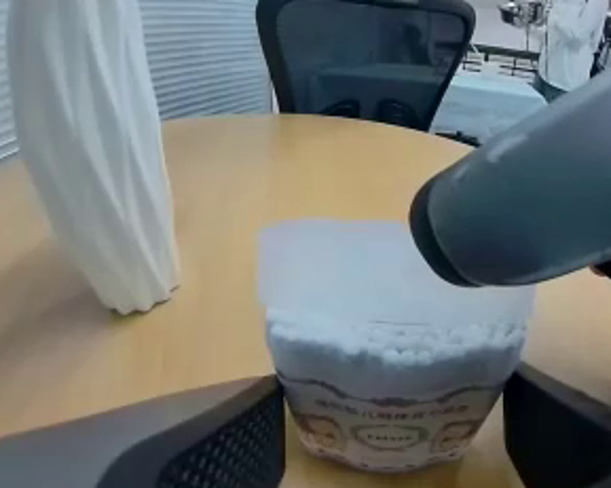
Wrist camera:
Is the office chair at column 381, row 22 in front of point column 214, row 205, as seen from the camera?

nope

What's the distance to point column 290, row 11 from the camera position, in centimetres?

54.3 cm

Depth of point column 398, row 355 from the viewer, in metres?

0.068 m

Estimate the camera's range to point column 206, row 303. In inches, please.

7.8 in

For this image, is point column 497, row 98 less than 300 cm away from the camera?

yep

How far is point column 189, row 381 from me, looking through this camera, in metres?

0.153 m

